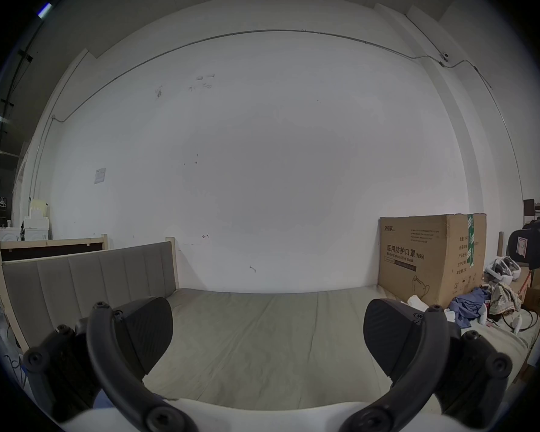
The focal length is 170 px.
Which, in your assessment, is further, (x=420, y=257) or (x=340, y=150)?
(x=340, y=150)

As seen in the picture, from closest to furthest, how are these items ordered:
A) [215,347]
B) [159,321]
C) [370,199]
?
[159,321], [215,347], [370,199]

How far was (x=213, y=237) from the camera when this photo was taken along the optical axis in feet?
3.787

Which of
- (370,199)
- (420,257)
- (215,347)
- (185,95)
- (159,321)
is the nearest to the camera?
(159,321)

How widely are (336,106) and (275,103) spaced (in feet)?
1.629

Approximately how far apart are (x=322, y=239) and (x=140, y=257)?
1.130 m

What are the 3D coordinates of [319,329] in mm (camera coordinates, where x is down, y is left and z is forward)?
(493, -217, 627)

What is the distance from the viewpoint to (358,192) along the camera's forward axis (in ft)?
3.675

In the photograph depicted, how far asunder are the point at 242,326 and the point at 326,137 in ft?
4.261

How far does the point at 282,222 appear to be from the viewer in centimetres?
113.7

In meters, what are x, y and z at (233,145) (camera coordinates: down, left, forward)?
(-0.511, 0.268, 1.174)

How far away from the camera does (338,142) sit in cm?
114.1

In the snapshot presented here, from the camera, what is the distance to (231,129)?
46.50 inches

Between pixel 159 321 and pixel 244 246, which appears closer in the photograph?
pixel 159 321

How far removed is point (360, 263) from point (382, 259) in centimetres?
17.4

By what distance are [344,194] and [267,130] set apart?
28.41 inches

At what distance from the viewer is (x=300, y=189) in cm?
114.0

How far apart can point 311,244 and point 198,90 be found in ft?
5.367

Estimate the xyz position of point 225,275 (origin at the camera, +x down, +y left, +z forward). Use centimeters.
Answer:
(41.5, 31.6, 113.8)

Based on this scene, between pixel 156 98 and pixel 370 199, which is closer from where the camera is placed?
pixel 370 199

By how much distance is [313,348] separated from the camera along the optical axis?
50.0cm

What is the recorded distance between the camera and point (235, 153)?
1171 millimetres

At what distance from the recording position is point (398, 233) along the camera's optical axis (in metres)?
0.877
